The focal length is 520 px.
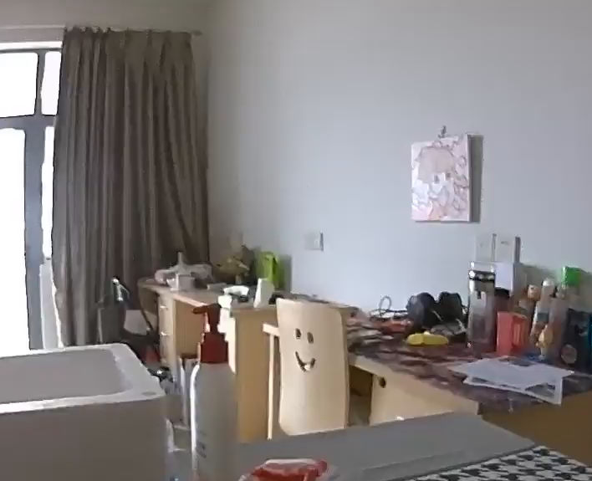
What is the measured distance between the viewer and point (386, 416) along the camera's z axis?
1069 mm

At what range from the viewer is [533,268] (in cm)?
136.7

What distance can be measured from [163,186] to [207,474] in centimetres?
347.0

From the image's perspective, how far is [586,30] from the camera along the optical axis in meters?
1.189

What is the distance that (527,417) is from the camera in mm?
835

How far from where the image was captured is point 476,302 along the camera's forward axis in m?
1.307

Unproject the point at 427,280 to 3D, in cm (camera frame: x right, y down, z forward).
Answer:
(45.9, 12.6, 176.6)

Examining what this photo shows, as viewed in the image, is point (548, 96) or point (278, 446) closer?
point (278, 446)

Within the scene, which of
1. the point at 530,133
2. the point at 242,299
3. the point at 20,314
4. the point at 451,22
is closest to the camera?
the point at 530,133

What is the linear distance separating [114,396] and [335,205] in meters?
2.061

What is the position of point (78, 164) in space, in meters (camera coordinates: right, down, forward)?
(-1.504, -0.606, 3.428)

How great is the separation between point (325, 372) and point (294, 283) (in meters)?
1.402

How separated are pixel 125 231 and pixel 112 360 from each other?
333.9 cm

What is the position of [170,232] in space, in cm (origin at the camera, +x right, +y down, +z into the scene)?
(-90.8, -7.9, 370.9)

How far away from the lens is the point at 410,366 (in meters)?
1.052

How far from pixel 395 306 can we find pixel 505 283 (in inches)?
23.54

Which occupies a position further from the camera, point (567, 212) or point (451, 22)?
point (451, 22)

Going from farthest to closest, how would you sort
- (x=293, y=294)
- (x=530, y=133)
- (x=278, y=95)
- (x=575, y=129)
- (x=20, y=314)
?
(x=20, y=314) → (x=278, y=95) → (x=293, y=294) → (x=530, y=133) → (x=575, y=129)

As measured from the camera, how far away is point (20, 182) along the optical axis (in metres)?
3.376

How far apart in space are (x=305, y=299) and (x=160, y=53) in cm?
243.9

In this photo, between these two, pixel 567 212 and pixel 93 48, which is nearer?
pixel 567 212

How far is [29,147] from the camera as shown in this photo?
341.3 centimetres

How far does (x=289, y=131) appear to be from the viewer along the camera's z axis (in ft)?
8.822
